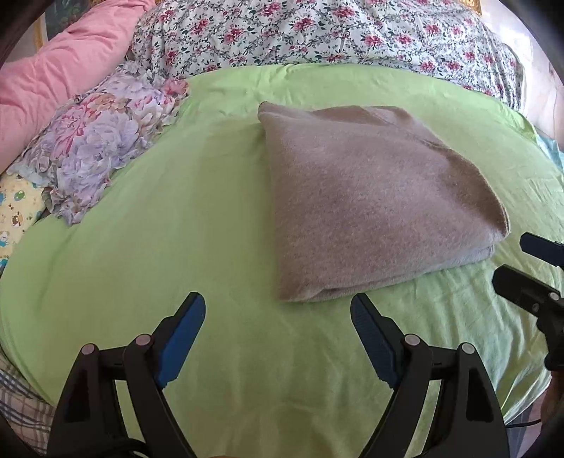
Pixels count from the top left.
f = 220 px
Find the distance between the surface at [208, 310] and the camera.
roughly 0.17 m
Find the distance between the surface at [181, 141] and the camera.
roughly 0.37 m
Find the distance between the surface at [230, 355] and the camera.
roughly 0.15 m
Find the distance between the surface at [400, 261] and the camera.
roughly 0.14 m
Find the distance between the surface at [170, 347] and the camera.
roughly 0.07 m
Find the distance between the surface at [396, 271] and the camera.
roughly 0.14 m
